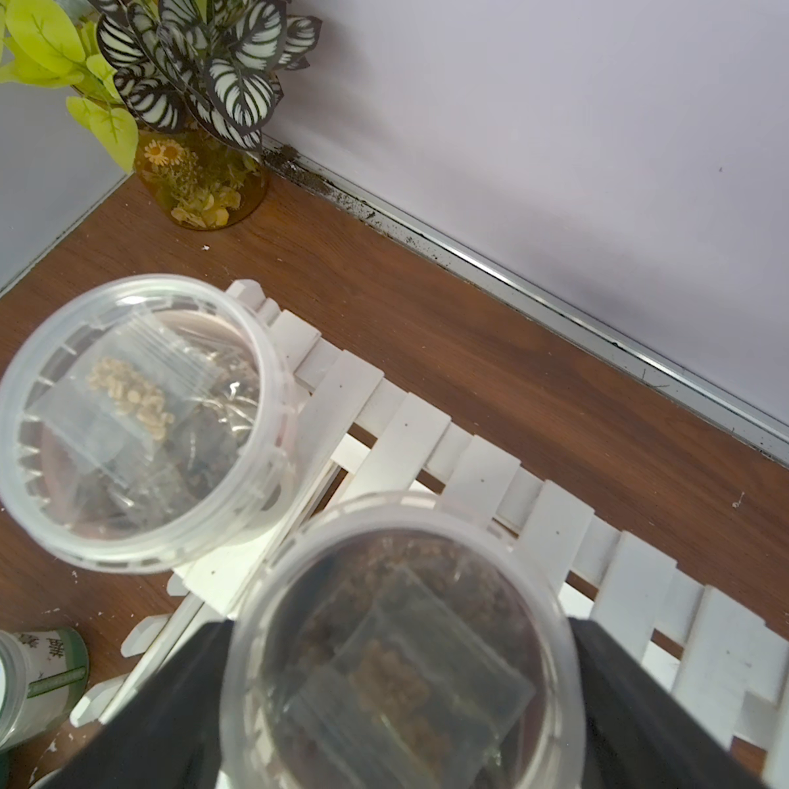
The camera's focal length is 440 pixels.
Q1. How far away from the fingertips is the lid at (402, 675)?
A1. 1.3 cm

